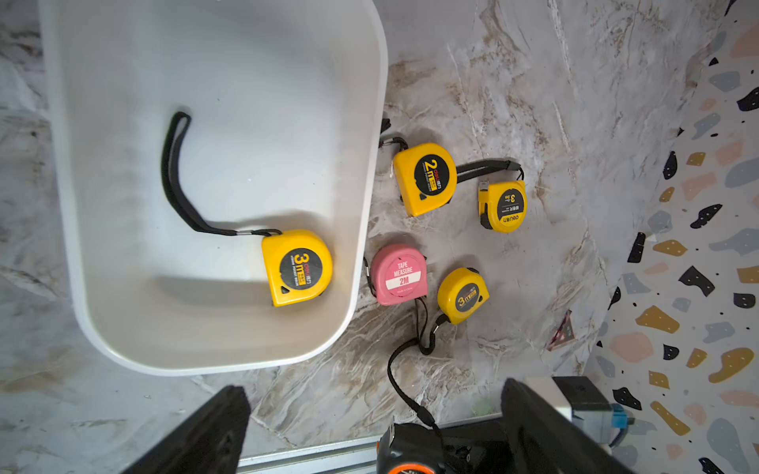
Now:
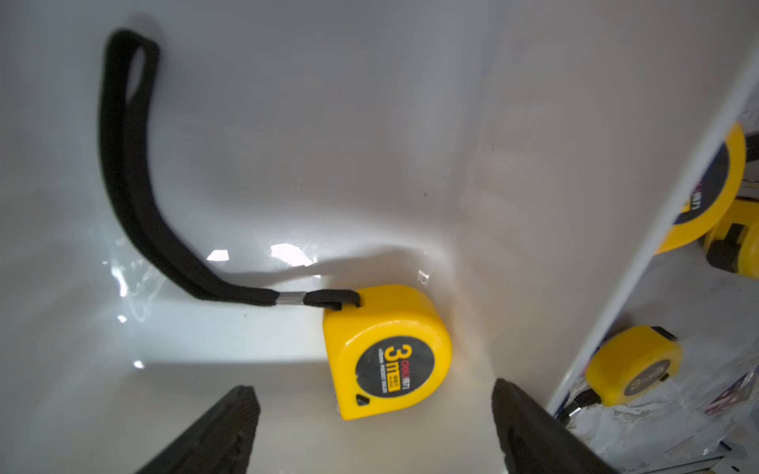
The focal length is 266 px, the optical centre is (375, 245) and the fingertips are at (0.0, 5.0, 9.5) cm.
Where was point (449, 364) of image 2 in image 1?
[332, 269]
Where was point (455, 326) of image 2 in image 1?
[336, 251]
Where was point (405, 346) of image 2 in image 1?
[305, 254]
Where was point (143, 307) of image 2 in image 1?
[162, 237]
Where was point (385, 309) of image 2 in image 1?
[293, 234]
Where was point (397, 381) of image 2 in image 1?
[303, 278]
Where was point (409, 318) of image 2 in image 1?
[305, 238]
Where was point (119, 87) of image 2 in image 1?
[172, 133]
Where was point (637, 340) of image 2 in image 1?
[457, 273]
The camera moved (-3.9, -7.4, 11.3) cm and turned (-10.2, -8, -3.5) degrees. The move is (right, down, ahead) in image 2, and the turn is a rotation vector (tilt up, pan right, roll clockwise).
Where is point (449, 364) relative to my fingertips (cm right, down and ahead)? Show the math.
In image 1: (332, 269)
Lens distortion: small
With the camera's turn undone = (332, 269) rotated by (10.2, 8, 3.5) degrees = (370, 220)
Parallax in y = 220 - 364 = -144 px
Pixels from centre = 220 - 245 = -25 px
Depth = (focal length · move down - pixels from centre · move ahead) / parallax = (266 · (-7.4) - (-25) · 11.3) / (-144) = (-1968.4 - (-282.5)) / (-144) = -1685.9 / (-144) = 11.7 cm
Right of the camera ≈ 3.3 cm
Down from the camera ≈ 4.9 cm
From the fingertips = (right, down, depth) - fingertips = (3.3, 4.9, 11.7) - (0.0, 5.0, 9.5) = (3.3, -0.1, 2.2) cm
Would the fingertips close on that exact spot? no
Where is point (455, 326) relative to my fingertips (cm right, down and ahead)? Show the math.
In image 1: (336, 251)
Lens distortion: small
With the camera's turn undone = (336, 251) rotated by (10.2, 8, 3.5) degrees = (374, 202)
Parallax in y = 202 - 326 = -124 px
Pixels from centre = 202 - 245 = -43 px
Depth = (focal length · move down - pixels from centre · move ahead) / parallax = (266 · (-7.4) - (-43) · 11.3) / (-124) = (-1968.4 - (-485.9)) / (-124) = -1482.5 / (-124) = 12.0 cm
Right of the camera ≈ 3.6 cm
Down from the camera ≈ 3.4 cm
From the fingertips = (right, down, depth) - fingertips = (3.6, 3.4, 12.0) - (0.0, 5.0, 9.5) = (3.6, -1.6, 2.5) cm
Would the fingertips close on that exact spot? no
